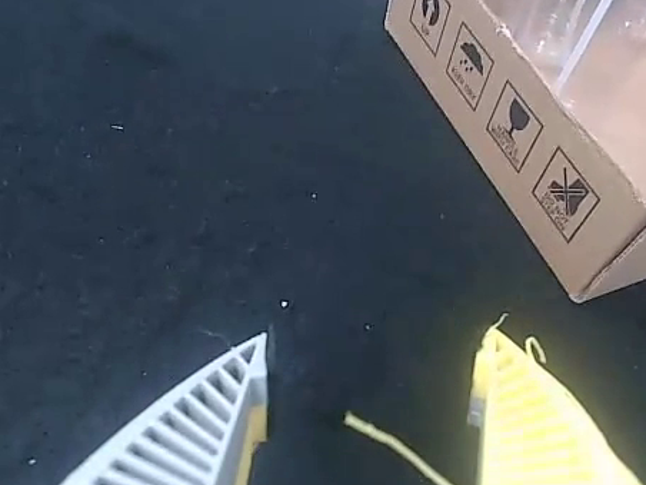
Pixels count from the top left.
The depth of the spot at x=90, y=371 is 19 centimeters.
The straight-line distance between the spot at x=486, y=83 and the spot at x=453, y=221 is 5 centimeters.
Comparing the spot at x=27, y=288 and the spot at x=453, y=221, the smaller distance from the camera belongs to the spot at x=27, y=288.
Between the spot at x=27, y=288 and the spot at x=592, y=150, the distance is 17 centimeters.
From the camera's viewpoint, the closer of the spot at x=592, y=150 and the spot at x=328, y=248 is the spot at x=592, y=150.
The distance between the lens and the spot at x=486, y=83 is 23 centimeters.
In camera coordinates, the spot at x=603, y=112 has a depth of 27 centimeters.
